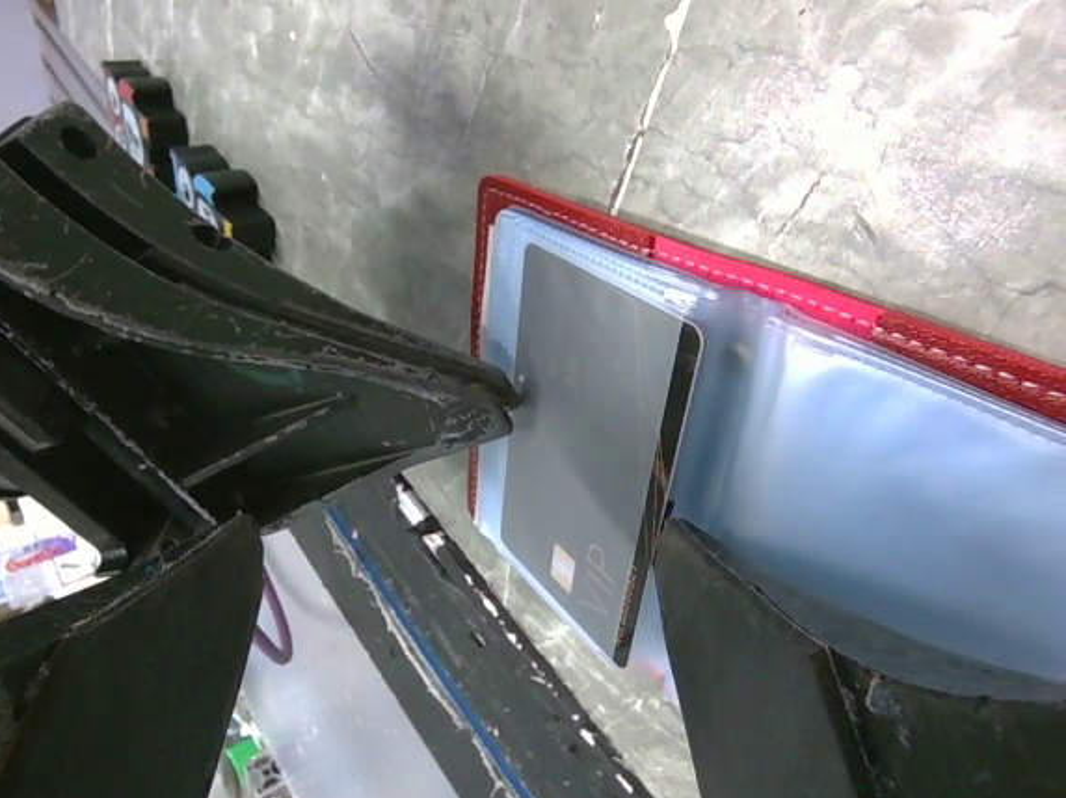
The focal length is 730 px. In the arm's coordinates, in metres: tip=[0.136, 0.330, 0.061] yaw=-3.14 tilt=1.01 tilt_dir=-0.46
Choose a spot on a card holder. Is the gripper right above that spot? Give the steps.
Card holder: pixel (873, 451)
Where the gripper would land: (587, 483)
Error right in the picture ≈ 0.056 m
Error up in the picture ≈ 0.031 m
Picture right, in the arm's axes = (cos(yaw), sin(yaw)) = (cos(-3.14), sin(-3.14)) = (-1.000, -0.002)
Picture up, in the arm's axes = (-sin(yaw), cos(yaw)) = (0.002, -1.000)
Move = error right × picture right + error up × picture up = 0.056 × (-1.000, -0.002) + 0.031 × (0.002, -1.000) = (-0.056, -0.031) m
New position = tip + move = (0.136, 0.330) + (-0.056, -0.031) = (0.080, 0.299) m
Distance to move = √((-0.056)² + (-0.031)²) = 0.064 m
Lined up (within 0.02 m)? 0.064 ≥ 0.02, so no
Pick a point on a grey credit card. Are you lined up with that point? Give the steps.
Grey credit card: pixel (605, 361)
Where the gripper would land: (587, 483)
Error right in the picture ≈ 0.001 m
Error up in the picture ≈ 0.030 m
Picture right, in the arm's axes = (cos(yaw), sin(yaw)) = (cos(-3.14), sin(-3.14)) = (-1.000, -0.002)
Picture up, in the arm's axes = (-sin(yaw), cos(yaw)) = (0.002, -1.000)
Move = error right × picture right + error up × picture up = 0.001 × (-1.000, -0.002) + 0.030 × (0.002, -1.000) = (-0.001, -0.030) m
New position = tip + move = (0.136, 0.330) + (-0.001, -0.030) = (0.135, 0.300) m
Distance to move = √((-0.001)² + (-0.030)²) = 0.030 m
Lined up (within 0.02 m)? 0.030 ≥ 0.02, so no
